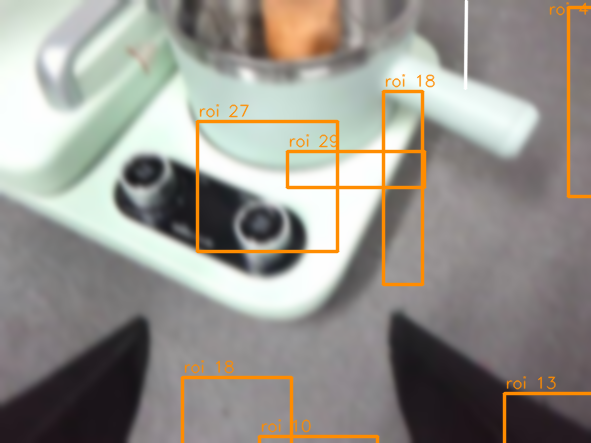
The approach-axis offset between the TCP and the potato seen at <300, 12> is 0.214 m.
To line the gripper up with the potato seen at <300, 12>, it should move 0.020 m right and 0.073 m up.
